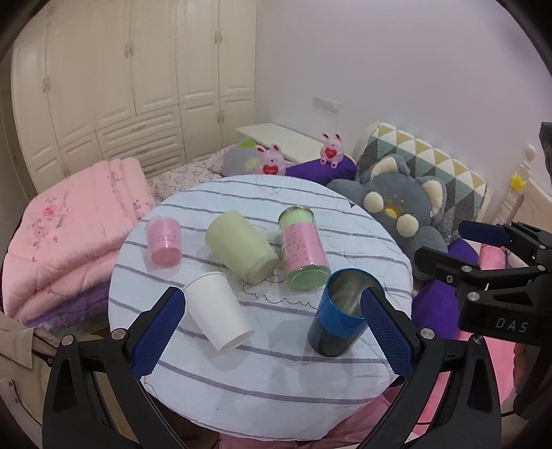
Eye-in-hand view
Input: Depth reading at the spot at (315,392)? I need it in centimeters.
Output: 19.6 cm
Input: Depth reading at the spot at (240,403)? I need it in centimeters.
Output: 18.4 cm
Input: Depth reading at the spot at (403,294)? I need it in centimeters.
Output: 30.2 cm
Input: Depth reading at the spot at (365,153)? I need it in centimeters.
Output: 96.3 cm
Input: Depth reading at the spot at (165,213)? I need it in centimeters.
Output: 43.5 cm
